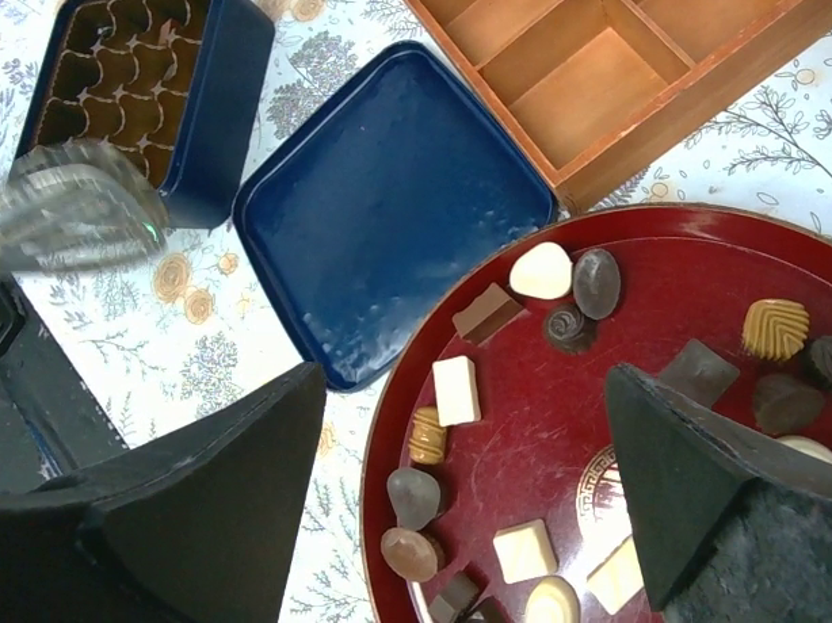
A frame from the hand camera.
Should a centred tool travel towards or away from the right side of the frame to grab the wooden divided box at 603,57?
towards

If the goal is to get the red plate at 708,258 nearer the photo's vertical midline, should I tap its left or right side?
right

